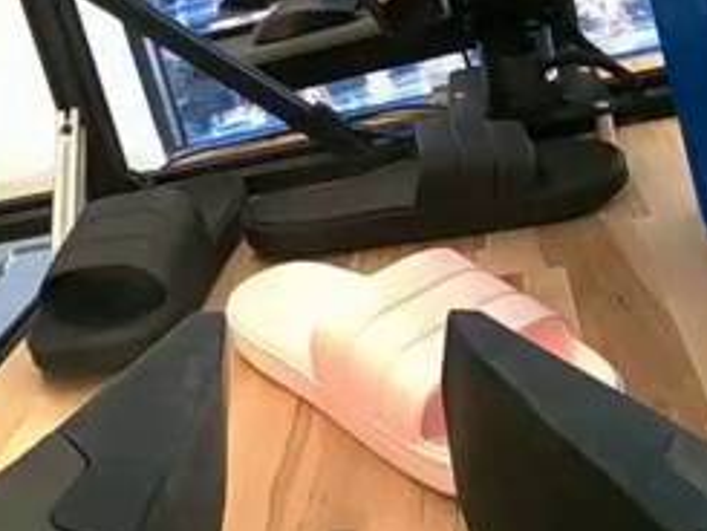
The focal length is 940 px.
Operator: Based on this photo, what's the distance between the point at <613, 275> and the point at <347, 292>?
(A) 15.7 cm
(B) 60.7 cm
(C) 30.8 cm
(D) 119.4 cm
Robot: A
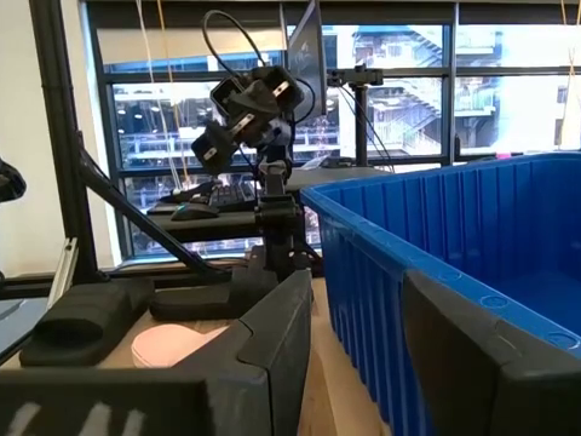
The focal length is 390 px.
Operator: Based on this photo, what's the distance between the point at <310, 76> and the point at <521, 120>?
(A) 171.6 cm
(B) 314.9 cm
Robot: B
